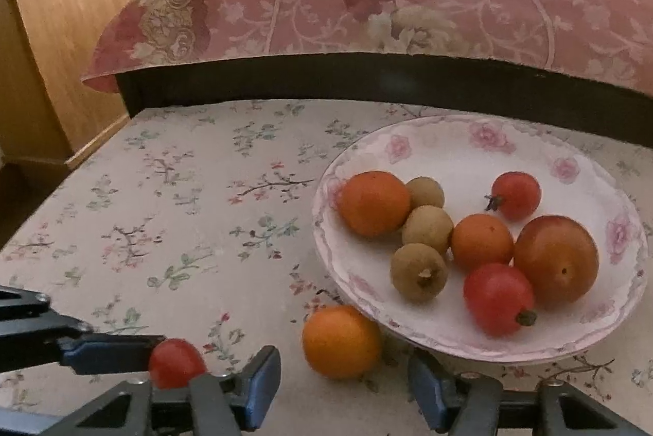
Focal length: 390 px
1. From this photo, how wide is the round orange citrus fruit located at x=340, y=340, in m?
0.034
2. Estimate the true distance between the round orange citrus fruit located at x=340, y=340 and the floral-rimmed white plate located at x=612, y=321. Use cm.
11.6
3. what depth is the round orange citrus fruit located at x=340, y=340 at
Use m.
0.152
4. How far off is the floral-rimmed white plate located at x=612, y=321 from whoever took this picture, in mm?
131
